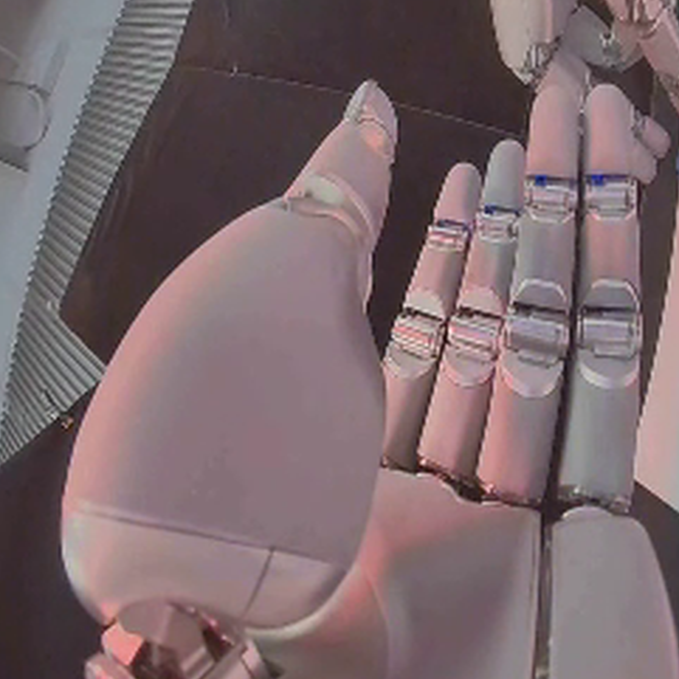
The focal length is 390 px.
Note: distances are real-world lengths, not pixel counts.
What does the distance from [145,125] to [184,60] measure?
19.6 cm

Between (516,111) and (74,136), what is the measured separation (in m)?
1.486

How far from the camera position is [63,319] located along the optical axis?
42.34 inches

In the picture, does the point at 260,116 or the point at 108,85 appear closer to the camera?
the point at 260,116

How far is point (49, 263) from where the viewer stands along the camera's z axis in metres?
1.178

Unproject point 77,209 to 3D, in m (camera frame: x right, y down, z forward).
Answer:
(-0.922, -0.327, 1.116)

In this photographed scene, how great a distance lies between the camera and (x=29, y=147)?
4.039 ft

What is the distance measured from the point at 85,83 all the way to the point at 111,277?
0.752 m

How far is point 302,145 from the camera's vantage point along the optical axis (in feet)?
2.527

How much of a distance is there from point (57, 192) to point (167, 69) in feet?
2.116

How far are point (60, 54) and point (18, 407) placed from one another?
1.195 meters

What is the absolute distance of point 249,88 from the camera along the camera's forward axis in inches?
32.60

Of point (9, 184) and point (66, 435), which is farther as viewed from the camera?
point (9, 184)

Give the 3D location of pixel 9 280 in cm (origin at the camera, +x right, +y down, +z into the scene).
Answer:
(-142.3, -13.6, 128.2)

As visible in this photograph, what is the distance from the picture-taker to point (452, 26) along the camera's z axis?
0.650m

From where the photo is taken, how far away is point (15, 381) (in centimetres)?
126.2

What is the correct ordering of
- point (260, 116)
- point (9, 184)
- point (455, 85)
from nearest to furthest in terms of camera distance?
point (455, 85)
point (260, 116)
point (9, 184)

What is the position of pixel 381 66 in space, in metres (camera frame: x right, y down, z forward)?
(0.090, -0.454, 0.705)

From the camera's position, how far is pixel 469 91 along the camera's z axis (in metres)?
0.642

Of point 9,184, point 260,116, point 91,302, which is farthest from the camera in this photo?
point 9,184

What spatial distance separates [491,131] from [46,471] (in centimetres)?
119.7

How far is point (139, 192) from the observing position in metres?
0.958

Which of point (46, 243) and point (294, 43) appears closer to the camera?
point (294, 43)
